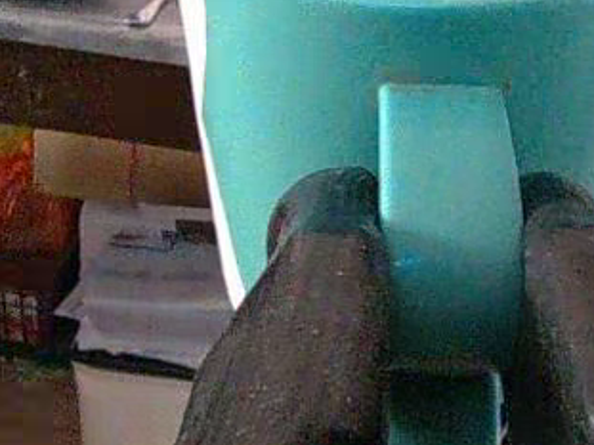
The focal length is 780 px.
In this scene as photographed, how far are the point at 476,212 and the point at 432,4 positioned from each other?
24mm

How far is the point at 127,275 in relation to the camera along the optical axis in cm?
106.8

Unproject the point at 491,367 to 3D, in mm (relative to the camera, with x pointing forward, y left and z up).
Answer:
(79, -20, -15)

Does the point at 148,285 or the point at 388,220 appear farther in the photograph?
the point at 148,285

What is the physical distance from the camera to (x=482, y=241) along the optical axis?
0.251 feet

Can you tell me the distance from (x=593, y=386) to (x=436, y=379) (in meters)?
0.029

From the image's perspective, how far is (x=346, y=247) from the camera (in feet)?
0.244

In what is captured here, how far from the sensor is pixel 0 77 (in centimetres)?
58.5

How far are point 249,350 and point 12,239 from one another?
1.252m

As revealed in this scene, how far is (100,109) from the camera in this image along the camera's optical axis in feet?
1.933

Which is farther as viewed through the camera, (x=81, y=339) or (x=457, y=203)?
(x=81, y=339)

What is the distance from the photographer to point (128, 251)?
1114 mm

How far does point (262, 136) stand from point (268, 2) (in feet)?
0.069

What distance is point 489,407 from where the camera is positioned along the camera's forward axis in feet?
0.292

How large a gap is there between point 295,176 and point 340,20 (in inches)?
1.02

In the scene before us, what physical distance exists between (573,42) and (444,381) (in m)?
0.042

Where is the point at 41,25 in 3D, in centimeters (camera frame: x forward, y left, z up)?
(53.6, 17.4, 13.5)

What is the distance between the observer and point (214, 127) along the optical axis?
11.8 cm

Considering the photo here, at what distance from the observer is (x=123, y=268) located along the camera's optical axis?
3.544 ft

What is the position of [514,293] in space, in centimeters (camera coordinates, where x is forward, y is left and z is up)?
(7.6, -2.1, -0.7)

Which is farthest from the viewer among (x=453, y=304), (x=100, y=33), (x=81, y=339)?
(x=81, y=339)

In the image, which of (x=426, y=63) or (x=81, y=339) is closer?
(x=426, y=63)

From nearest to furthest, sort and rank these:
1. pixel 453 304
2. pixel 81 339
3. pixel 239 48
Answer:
pixel 453 304 → pixel 239 48 → pixel 81 339
